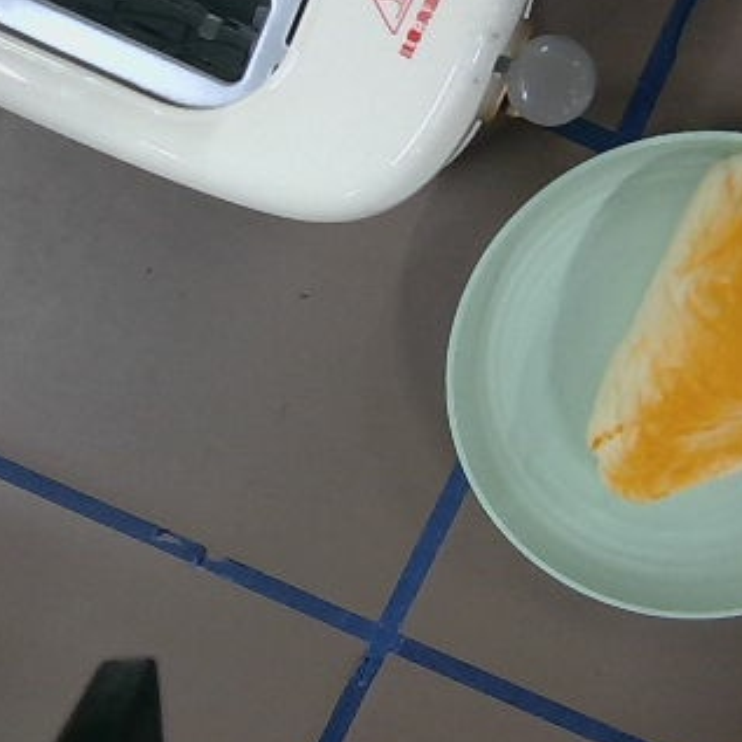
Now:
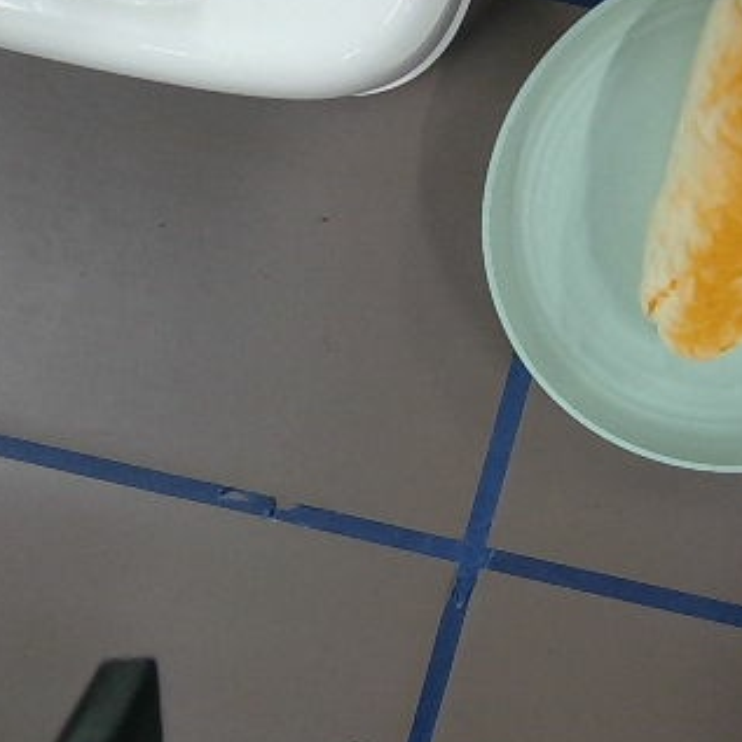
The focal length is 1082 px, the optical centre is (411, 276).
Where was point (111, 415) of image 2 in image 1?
[65, 439]
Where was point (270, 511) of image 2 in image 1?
[199, 559]
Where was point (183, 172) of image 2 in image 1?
[179, 225]
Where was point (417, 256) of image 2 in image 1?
[385, 348]
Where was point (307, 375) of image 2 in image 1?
[259, 439]
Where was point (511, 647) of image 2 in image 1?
[403, 732]
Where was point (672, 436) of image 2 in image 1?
[593, 567]
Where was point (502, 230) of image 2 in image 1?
[468, 343]
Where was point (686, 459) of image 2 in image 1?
[602, 593]
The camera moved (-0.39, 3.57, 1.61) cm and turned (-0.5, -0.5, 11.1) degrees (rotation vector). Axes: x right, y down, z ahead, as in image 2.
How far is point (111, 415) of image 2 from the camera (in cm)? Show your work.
Match in image 1: (65, 439)
Lens distortion: small
With the camera's turn undone = (65, 439) rotated by (0.5, 0.5, -11.1) degrees = (113, 491)
Disparity in y = 491 − 415 = 76 px
Pixels from centre = 491 − 276 = 215 px
Depth = (focal length × move down − pixels from centre × move ahead) ÷ disparity = (1082 × 3.57 − 215 × 1.61) ÷ 76 = (3862.74 − 346.15) ÷ 76 = 3516.59 ÷ 76 = 46.3 cm
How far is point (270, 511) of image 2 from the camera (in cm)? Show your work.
Match in image 1: (199, 559)
Lens distortion: small
With the camera's turn undone = (199, 559) rotated by (0.5, 0.5, -11.1) degrees = (266, 583)
Disparity in y = 583 − 511 = 72 px
Pixels from centre = 583 − 276 = 307 px
Depth = (focal length × move down − pixels from centre × move ahead) ÷ disparity = (1082 × 3.57 − 307 × 1.61) ÷ 72 = (3862.74 − 494.27) ÷ 72 = 3368.47 ÷ 72 = 46.8 cm
